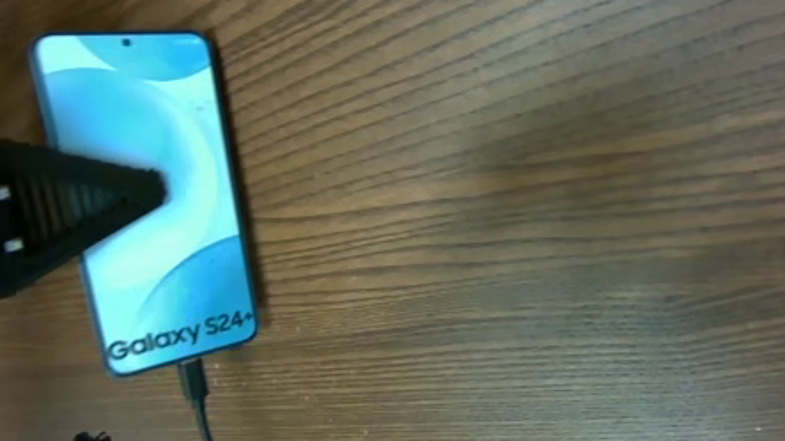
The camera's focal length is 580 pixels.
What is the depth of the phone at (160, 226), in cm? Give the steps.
True size ≈ 16.1 cm
Opposite edges: (116, 33), (190, 356)
Size in pixels = √((190 - 116)² + (356 - 33)²) = 331 px
Depth = focal length · true size / size in pixels = 580 · 16.1 / 331 = 28.2 cm
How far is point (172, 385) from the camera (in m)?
0.36
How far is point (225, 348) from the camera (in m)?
0.31
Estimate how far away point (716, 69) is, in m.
0.22
